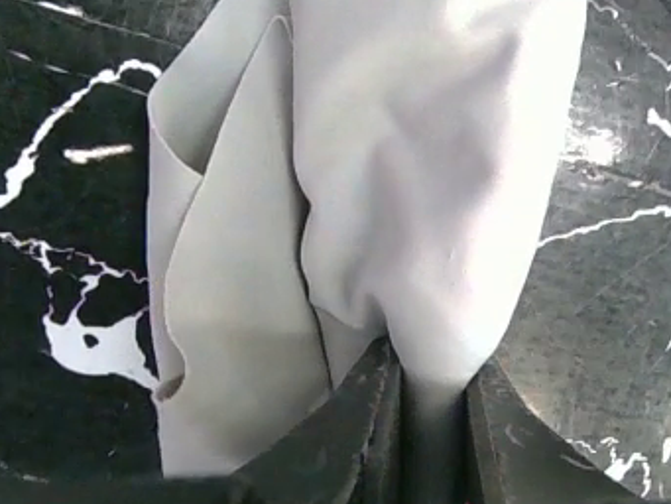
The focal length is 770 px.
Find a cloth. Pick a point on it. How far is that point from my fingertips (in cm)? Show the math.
Where the fingertips would meet: at (439, 368), depth ≈ 14.9 cm
Cloth: at (357, 125), depth ≈ 12.8 cm
Ahead = object depth − fingertip depth = 12.8 − 14.9 = -2.1 cm
Right of the fingertips ≈ -1.3 cm
Down from the fingertips ≈ -4.3 cm
Straight-line distance = √(ahead² + right² + down²) = √((-2.1)² + (-1.3)² + (-4.3)²) = 5.0 cm
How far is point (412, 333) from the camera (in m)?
0.123
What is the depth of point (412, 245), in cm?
12.2
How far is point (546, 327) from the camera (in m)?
0.168
